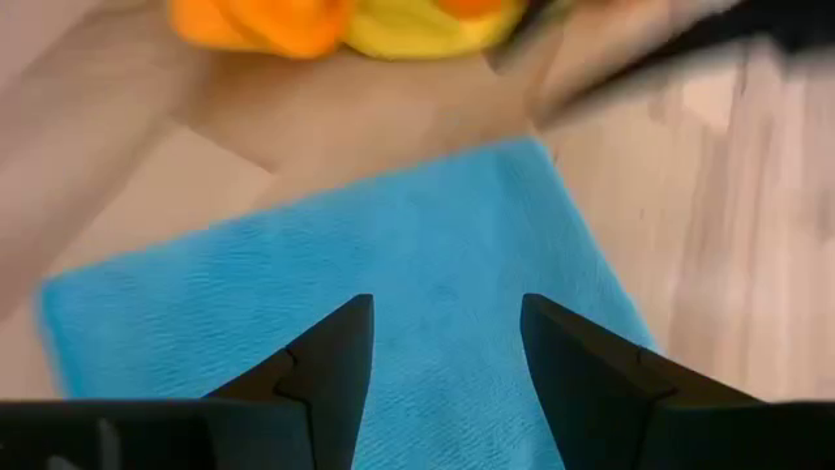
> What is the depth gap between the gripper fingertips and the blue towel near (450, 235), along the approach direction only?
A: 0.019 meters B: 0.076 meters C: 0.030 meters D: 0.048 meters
B
